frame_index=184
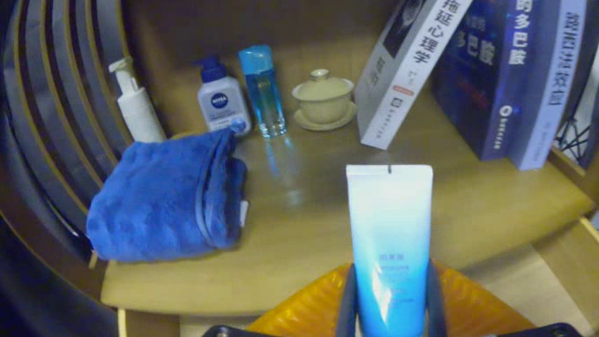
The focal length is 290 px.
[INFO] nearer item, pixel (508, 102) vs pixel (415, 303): pixel (415, 303)
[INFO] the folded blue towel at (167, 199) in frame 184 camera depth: 10 inches
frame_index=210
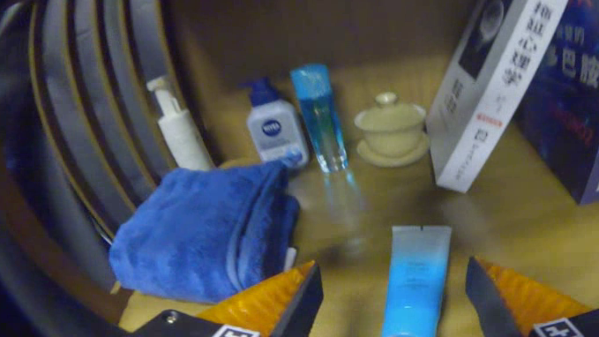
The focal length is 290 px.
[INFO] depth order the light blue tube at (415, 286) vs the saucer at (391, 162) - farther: the saucer
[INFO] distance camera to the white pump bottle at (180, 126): 13 inches
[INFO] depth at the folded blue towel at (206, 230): 8 inches
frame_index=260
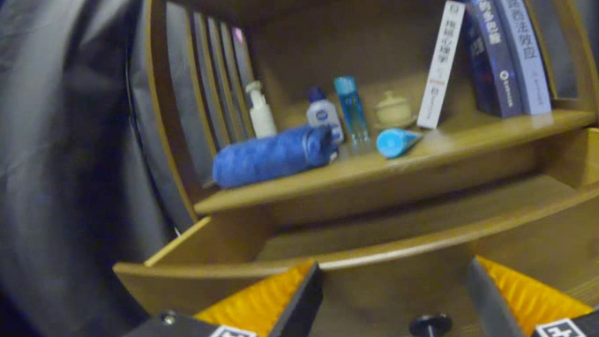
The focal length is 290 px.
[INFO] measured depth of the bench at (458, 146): 11 inches
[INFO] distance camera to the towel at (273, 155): 15 inches
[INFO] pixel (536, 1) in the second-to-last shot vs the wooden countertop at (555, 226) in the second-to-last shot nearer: pixel (536, 1) in the second-to-last shot
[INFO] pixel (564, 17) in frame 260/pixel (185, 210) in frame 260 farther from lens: pixel (185, 210) in frame 260
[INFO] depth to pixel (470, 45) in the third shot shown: 16 inches
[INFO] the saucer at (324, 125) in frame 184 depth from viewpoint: 15 inches
